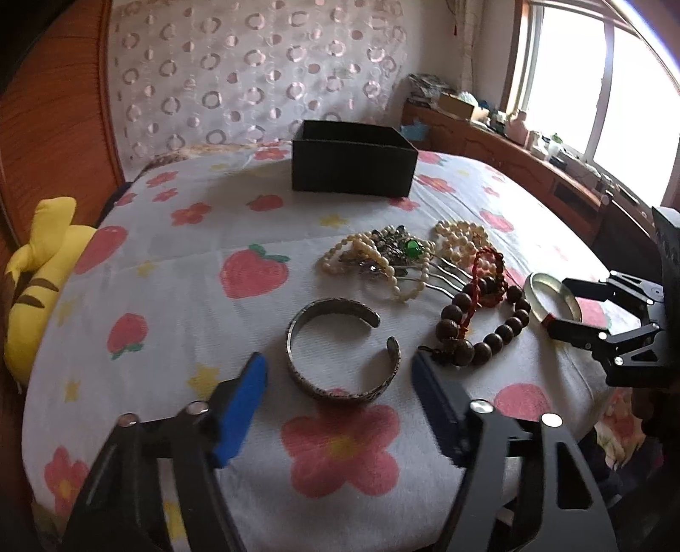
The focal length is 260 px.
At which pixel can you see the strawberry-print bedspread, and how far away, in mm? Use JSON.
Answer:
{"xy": [179, 297], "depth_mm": 151}

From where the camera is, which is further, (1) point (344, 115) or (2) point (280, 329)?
(1) point (344, 115)

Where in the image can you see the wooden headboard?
[55,106]

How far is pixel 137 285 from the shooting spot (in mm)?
153

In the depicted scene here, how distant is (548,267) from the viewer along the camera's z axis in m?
0.218

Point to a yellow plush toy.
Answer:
(39, 271)

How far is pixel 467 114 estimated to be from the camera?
1341mm

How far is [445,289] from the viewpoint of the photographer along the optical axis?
0.581ft

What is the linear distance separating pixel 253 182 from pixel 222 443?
0.920 ft

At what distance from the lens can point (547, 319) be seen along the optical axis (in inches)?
6.10

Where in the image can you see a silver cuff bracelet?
(297, 336)

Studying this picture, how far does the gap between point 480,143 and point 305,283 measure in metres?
1.719

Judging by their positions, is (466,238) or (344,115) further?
(344,115)

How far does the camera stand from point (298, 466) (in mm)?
93

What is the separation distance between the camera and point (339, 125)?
0.309 m

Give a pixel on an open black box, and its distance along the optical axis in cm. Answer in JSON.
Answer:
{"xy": [352, 169], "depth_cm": 24.3}

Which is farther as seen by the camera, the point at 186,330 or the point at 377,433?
the point at 186,330

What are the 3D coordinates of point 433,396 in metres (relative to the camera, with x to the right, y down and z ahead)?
(0.034, 0.039, 0.085)

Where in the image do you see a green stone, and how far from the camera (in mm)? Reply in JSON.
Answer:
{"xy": [413, 248], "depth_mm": 181}

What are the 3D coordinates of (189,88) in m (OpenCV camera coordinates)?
(-1.087, -1.454, 1.225)

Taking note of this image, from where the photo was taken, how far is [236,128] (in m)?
1.620

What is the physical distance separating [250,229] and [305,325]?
0.357 feet

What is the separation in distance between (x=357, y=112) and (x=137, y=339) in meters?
2.255
